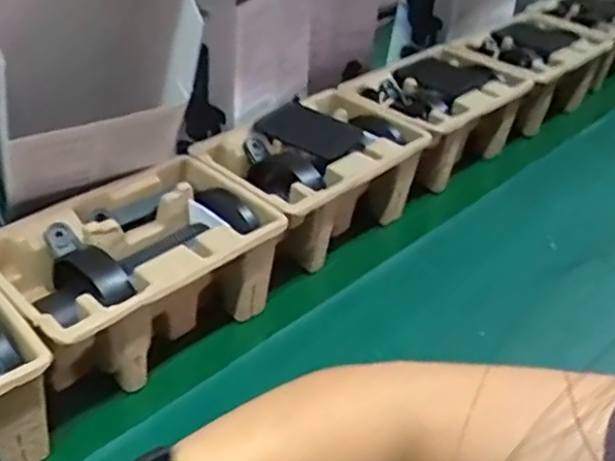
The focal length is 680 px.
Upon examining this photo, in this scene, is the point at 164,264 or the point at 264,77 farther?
the point at 264,77

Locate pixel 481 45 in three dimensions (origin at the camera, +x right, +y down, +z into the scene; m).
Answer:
(0.246, -0.261, 0.975)

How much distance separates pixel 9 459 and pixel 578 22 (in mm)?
970

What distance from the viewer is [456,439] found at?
1.138ft

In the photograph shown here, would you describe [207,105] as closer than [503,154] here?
Yes

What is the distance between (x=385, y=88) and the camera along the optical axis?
0.823m

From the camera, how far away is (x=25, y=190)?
0.559 meters

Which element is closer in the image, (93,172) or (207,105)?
(93,172)

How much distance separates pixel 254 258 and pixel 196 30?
195mm

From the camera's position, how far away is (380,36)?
1.193 metres

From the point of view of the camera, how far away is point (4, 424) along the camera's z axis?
451 mm

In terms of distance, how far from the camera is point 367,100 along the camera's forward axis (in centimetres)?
78.0

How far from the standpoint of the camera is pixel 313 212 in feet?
2.097

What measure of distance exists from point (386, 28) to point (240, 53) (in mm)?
559

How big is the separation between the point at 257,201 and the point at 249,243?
0.193 feet

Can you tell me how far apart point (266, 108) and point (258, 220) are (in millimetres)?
217

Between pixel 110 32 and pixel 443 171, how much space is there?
49.1 centimetres

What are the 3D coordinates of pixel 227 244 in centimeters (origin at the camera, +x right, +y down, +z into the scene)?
(-6.5, 1.2, 54.7)

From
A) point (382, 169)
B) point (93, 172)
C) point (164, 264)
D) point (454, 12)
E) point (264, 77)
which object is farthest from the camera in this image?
point (454, 12)

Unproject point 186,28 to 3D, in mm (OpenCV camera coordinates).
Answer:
(-96, -159, 534)

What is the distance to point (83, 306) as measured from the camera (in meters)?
0.481

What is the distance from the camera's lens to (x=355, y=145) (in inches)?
28.81

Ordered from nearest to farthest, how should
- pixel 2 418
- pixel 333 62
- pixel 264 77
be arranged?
pixel 2 418
pixel 264 77
pixel 333 62
